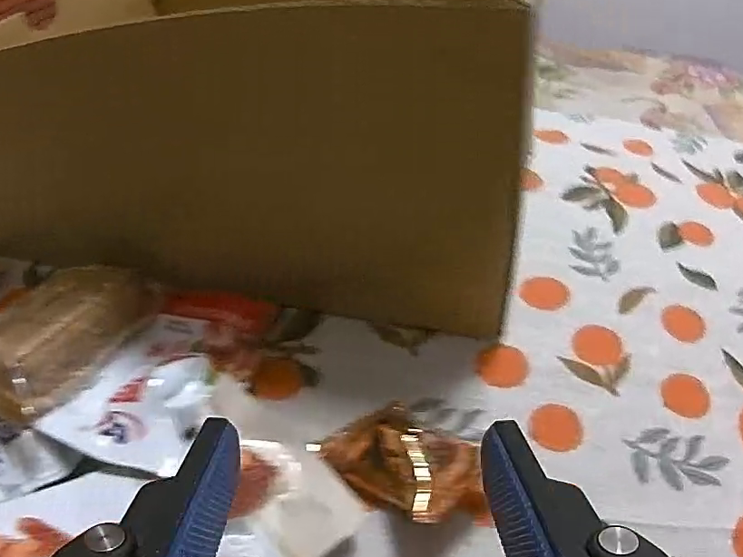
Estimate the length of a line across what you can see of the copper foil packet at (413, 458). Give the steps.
Physical size ~ 2.5 cm
Edges: (387, 506), (429, 429)
Size in pixels = sqrt((429 - 387)**2 + (506 - 429)**2) = 88 px
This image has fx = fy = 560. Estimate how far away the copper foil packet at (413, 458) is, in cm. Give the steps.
Depth = focal length * physical size / size in pixels = 560 * 2.5 / 88 = 15.9 cm
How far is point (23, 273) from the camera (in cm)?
27.0
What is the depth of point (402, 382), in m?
0.197
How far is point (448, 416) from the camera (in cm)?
18.4
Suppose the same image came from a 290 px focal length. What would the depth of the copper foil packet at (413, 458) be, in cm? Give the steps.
Depth = focal length * physical size / size in pixels = 290 * 2.5 / 88 = 8.2 cm
